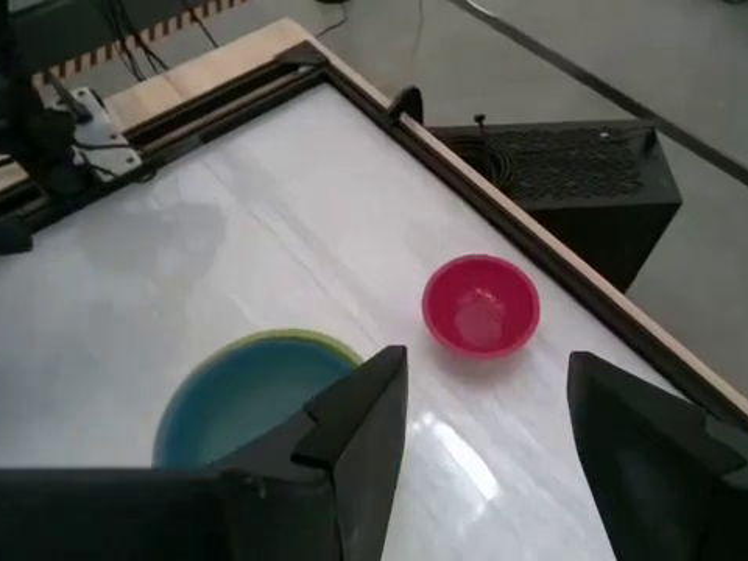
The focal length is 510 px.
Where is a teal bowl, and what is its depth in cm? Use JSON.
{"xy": [253, 384], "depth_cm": 46.5}
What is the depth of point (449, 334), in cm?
53.8
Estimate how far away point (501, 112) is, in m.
1.963
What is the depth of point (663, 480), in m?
0.068
